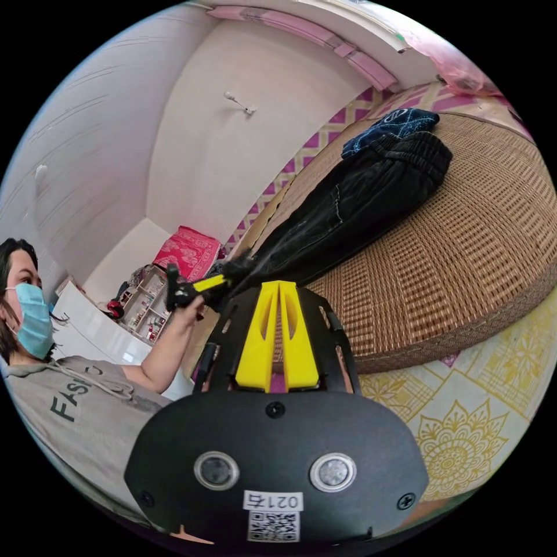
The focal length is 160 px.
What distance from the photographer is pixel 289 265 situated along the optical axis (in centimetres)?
57.8

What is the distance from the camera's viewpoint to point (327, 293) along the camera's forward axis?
19.20 inches
